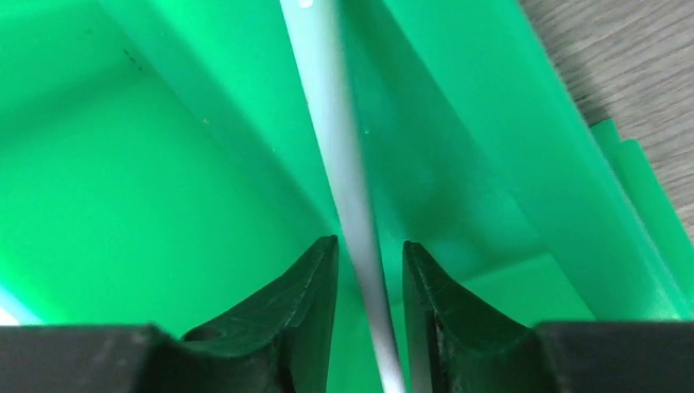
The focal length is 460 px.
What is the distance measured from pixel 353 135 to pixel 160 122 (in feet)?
0.22

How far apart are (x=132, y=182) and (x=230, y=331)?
0.243 feet

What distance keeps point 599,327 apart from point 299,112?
122 millimetres

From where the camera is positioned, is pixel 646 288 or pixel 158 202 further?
pixel 158 202

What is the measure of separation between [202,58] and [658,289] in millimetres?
137

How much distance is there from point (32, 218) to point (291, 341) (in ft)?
0.25

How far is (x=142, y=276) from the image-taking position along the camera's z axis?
12.3 centimetres

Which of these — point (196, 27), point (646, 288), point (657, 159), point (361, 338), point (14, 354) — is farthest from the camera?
point (361, 338)

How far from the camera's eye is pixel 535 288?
0.445 feet

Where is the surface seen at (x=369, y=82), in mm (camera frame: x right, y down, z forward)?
(7, -33, 132)

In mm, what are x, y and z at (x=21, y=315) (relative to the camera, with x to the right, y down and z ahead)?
(-71, 26, 104)

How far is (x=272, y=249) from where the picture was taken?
0.529 ft

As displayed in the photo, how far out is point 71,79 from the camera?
0.13 m

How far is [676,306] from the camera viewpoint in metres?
0.09

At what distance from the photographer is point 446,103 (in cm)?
12.8

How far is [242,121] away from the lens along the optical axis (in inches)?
6.03

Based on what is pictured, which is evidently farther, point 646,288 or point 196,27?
point 196,27

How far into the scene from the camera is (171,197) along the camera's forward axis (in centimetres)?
13.9

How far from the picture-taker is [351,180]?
0.391ft

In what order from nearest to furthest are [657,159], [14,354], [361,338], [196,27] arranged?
[14,354] → [657,159] → [196,27] → [361,338]

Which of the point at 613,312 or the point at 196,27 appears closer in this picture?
the point at 613,312

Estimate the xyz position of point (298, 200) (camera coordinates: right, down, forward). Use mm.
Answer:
(-17, 1, 163)

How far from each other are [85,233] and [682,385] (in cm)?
12.2
